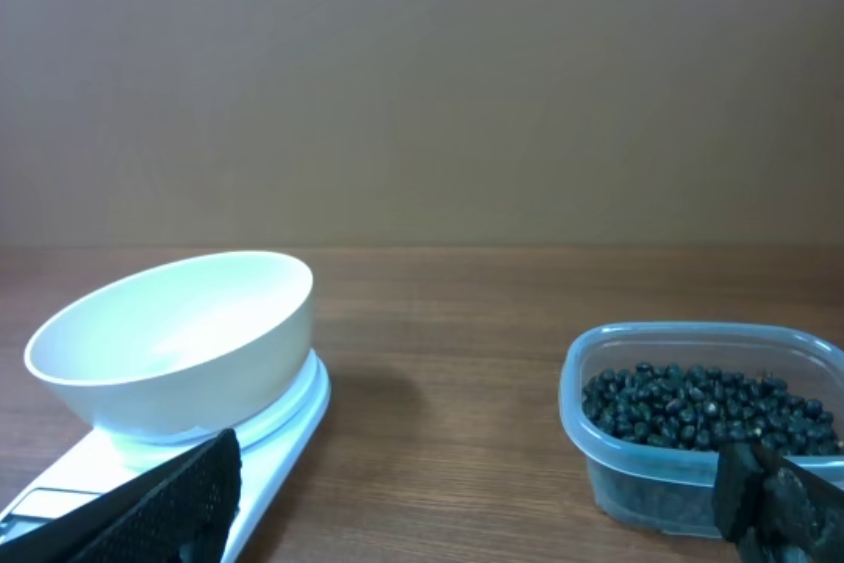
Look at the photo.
1. How far are the fingers' ends from the white bowl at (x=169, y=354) in millimeters? Just the number.
376
2. I need to line up with the white scale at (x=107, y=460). How far sideways in millimeters? Just the number. Positive means right.
-242
3. At what distance from the camera does the white scale appear in millimeters? Just the number.
319
